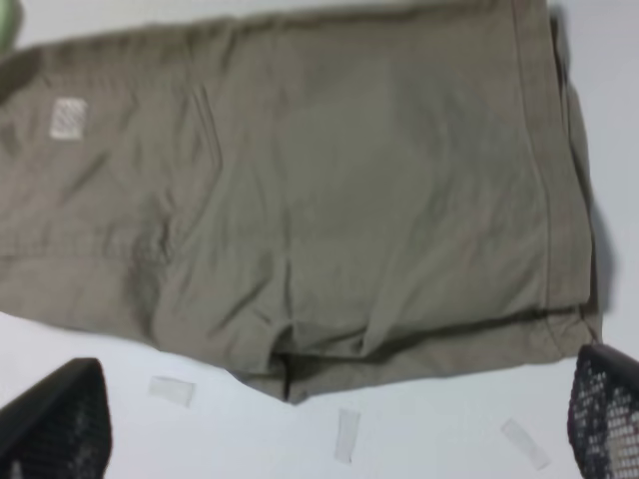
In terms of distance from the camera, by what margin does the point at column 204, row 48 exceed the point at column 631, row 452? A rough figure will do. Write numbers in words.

fourteen inches

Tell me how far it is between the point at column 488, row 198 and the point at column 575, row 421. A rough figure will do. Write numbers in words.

ten inches

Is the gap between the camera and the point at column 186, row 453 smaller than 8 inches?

no

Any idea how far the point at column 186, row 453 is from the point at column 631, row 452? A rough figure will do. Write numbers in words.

fourteen inches

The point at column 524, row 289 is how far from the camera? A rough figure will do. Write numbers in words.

fourteen inches

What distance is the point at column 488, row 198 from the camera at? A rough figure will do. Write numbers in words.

fourteen inches

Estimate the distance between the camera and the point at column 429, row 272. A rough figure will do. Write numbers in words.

fourteen inches

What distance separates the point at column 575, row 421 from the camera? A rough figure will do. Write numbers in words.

five inches

